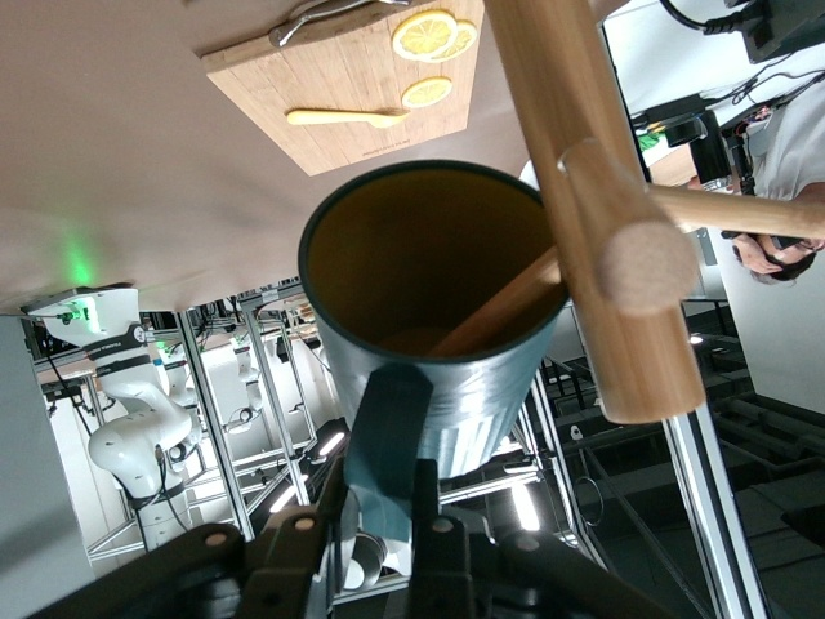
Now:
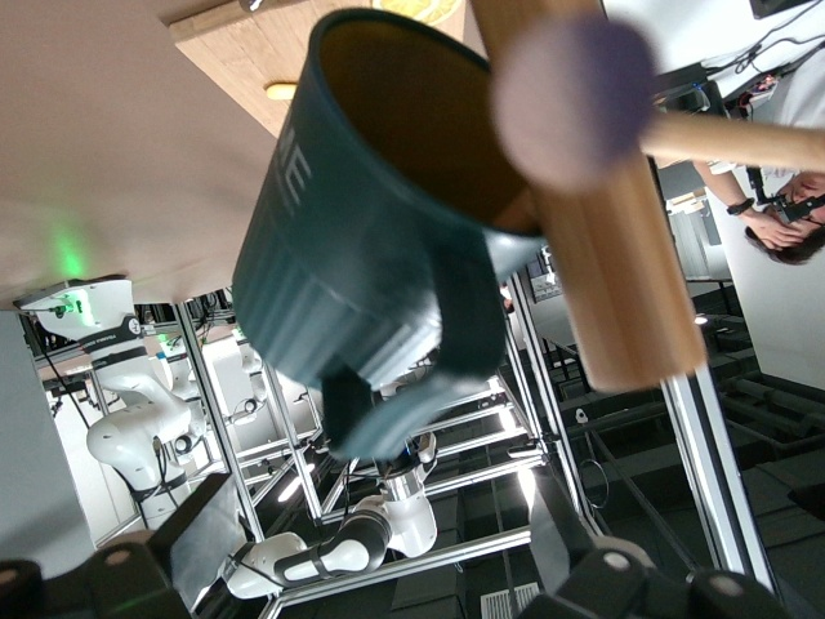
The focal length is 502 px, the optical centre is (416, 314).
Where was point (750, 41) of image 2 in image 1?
[747, 75]
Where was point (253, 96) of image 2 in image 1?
[273, 120]
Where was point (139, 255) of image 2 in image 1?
[146, 265]
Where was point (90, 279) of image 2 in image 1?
[98, 287]
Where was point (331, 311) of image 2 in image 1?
moved
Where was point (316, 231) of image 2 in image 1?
moved
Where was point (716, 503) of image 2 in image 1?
[709, 523]
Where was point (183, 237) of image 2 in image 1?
[192, 249]
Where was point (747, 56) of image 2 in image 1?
[743, 88]
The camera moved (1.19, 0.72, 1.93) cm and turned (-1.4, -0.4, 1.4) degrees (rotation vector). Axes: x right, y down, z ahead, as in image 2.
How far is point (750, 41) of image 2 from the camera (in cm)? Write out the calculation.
Same point in image 1: (747, 75)
Lens distortion: small
With the camera's turn undone = (747, 75) rotated by (1.4, 0.4, -1.4) degrees = (750, 50)
Parallax in y = 50 - 41 = 9 px, too small to triangulate
Estimated depth ≈ 91.9 cm
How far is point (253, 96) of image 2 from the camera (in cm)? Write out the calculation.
Same point in image 1: (273, 120)
Lens distortion: small
With the camera's turn undone = (273, 120) rotated by (1.4, 0.4, -1.4) degrees = (271, 110)
Parallax in x = 271 - 253 = 18 px
Pixels from centre = 271 - 416 = -145 px
Depth = (focal length * move right - pixels from centre * move ahead) / parallax = (502 * 1.19 - (-145) * 1.93) / 18 = (597.38 - (-279.85)) / 18 = 877.23 / 18 = 48.7 cm
